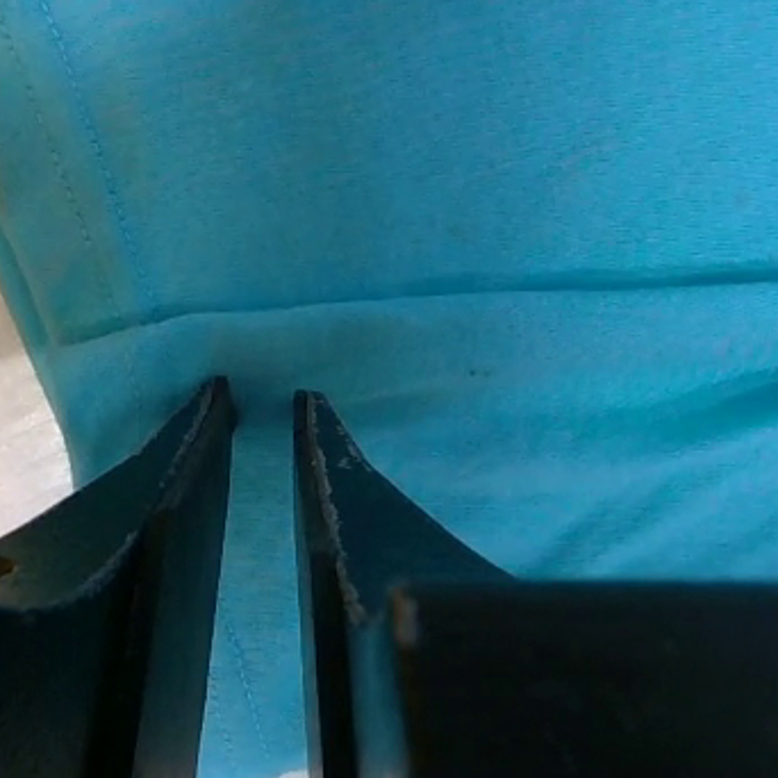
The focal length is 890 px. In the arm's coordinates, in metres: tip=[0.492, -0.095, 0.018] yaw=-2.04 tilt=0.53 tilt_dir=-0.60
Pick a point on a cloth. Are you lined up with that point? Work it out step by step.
Cloth: pixel (538, 103)
Going straight down, the gripper lands at: (259, 402)
Error right in the image: about 0.043 m
Error up in the image: about 0.051 m
Image right, in the arm's axes = (cos(yaw), sin(yaw)) = (cos(-2.04), sin(-2.04)) = (-0.452, -0.892)
Image up, in the arm's axes = (-sin(yaw), cos(yaw)) = (0.892, -0.452)
Move = error right * image right + error up * image up = 0.043 * (-0.452, -0.892) + 0.051 * (0.892, -0.452) = (0.026, -0.061) m
Target = tip + move = (0.492, -0.095) + (0.026, -0.061) = (0.518, -0.156) m
Distance to move = sqrt(0.026^2 + (-0.061)^2) = 0.066 m
Lined up (within 0.02 m)? 0.066 >= 0.02, so no
